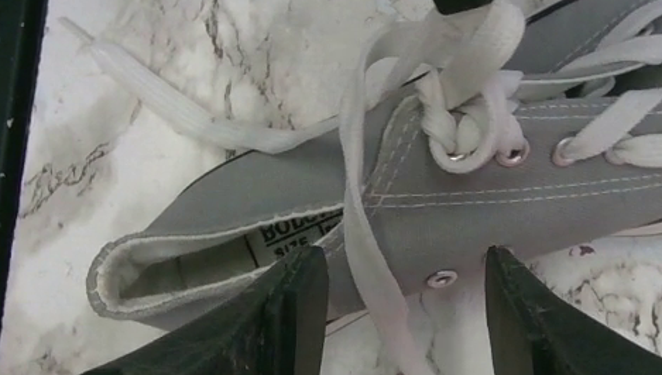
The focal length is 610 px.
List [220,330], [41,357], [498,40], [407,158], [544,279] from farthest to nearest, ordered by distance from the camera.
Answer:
[41,357] > [544,279] > [407,158] > [498,40] > [220,330]

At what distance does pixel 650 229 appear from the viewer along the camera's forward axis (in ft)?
0.597

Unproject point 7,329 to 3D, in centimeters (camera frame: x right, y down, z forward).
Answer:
(-11.6, 5.2, 24.2)

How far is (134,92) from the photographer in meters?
0.245

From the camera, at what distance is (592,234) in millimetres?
171

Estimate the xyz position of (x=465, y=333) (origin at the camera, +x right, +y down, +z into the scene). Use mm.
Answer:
(47, 51, 210)

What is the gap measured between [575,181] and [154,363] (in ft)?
0.399

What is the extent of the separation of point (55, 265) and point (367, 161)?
143mm

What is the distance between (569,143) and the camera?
0.156m

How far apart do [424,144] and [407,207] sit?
1.8 cm

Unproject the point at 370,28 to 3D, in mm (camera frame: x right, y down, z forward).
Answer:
(15, -60, 231)

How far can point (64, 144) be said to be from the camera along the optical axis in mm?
248

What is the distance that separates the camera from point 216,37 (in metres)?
0.242

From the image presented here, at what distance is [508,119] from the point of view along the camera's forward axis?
0.489ft

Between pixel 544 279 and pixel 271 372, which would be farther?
pixel 544 279

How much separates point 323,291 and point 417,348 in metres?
0.081

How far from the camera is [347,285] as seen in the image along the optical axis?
17.0 cm

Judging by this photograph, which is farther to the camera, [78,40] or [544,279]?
[78,40]

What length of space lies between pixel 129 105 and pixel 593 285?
18.4 cm

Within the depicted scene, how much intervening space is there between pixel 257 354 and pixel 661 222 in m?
0.142

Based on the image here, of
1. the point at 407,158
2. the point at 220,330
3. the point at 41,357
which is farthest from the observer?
the point at 41,357

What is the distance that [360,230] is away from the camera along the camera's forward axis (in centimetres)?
15.6

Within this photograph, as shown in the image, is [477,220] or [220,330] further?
[477,220]
